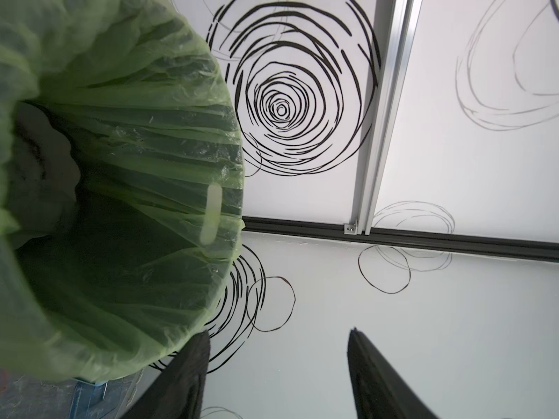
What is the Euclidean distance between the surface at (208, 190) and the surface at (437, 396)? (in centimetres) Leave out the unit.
49.6
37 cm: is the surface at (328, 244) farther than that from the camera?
Yes.
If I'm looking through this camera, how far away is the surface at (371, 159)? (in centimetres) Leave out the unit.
42.8
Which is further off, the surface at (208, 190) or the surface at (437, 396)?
surface at (437, 396)
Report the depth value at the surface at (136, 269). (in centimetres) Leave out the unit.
22.0
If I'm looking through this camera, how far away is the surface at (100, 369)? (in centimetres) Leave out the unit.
10.4
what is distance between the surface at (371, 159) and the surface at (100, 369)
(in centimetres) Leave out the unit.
43.6
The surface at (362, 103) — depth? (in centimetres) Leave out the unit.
39.4
